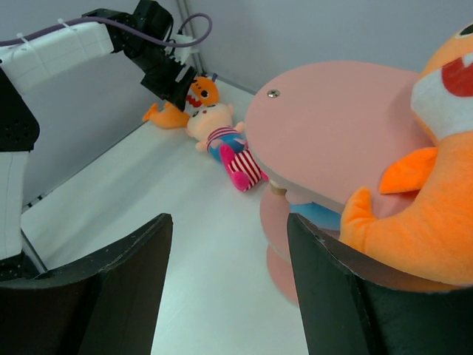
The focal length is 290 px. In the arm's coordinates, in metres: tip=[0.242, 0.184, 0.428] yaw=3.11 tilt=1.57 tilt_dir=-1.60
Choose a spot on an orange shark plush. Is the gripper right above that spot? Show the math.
Orange shark plush: at (424, 240)
Where the gripper would land: below the picture
Gap right in the picture ≈ 0.104 m
Gap up in the picture ≈ -0.005 m (as if seen from straight overhead; perspective puts the point's pixel above the landing spot)
Picture right, in the arm's axes = (cos(yaw), sin(yaw)) = (cos(3.11), sin(3.11)) = (-1.000, 0.032)
Picture up, in the arm's axes = (-sin(yaw), cos(yaw)) = (-0.032, -1.000)
Move = gap right * picture right + gap up * picture up = 0.104 * (-1.000, 0.032) + (-0.005) * (-0.032, -1.000) = (-0.104, 0.008) m
New position = tip + move = (0.242, 0.184) + (-0.104, 0.008) = (0.138, 0.192) m
Distance to move = sqrt((-0.104)^2 + 0.008^2) = 0.104 m
Lined up (within 0.02 m)? 0.104 >= 0.02, so no
